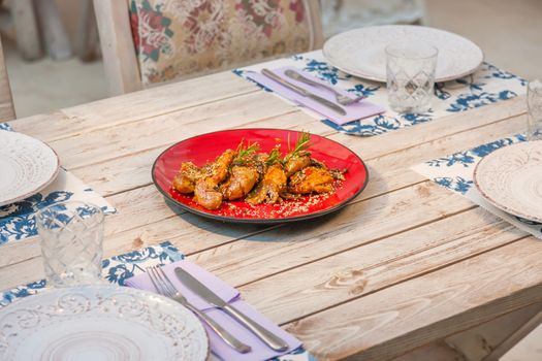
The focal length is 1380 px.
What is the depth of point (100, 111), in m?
2.011
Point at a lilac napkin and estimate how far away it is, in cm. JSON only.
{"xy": [320, 92], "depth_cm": 206.9}
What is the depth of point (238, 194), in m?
1.714
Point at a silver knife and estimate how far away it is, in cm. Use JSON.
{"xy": [230, 310], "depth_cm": 154.1}
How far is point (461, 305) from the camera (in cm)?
155.8
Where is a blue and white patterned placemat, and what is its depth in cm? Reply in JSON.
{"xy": [376, 92], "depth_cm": 208.7}
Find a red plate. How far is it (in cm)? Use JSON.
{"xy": [266, 141], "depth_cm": 187.0}
